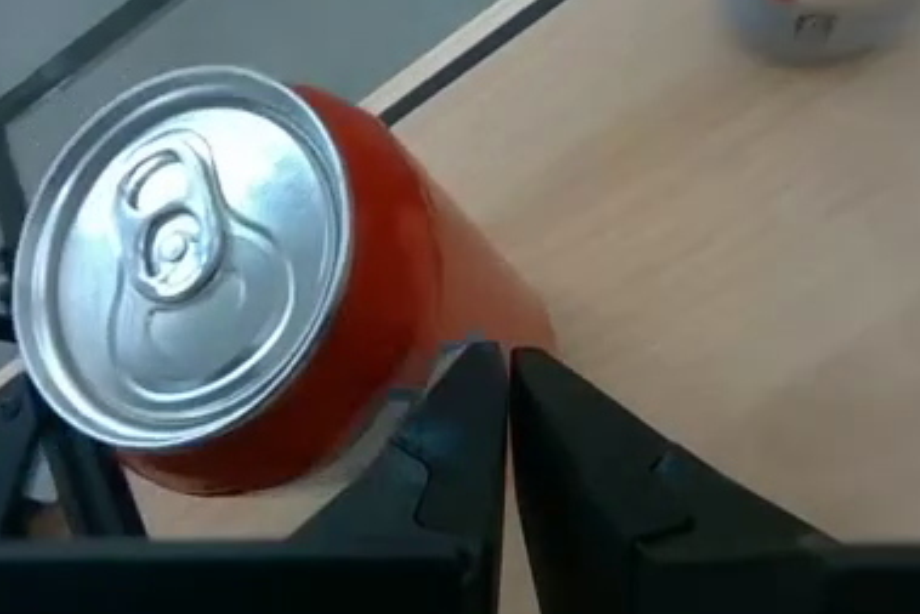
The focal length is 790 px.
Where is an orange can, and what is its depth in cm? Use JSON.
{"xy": [258, 280], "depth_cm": 10.0}
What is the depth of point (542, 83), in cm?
23.4
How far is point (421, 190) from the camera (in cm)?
11.6
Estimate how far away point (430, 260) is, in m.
0.110
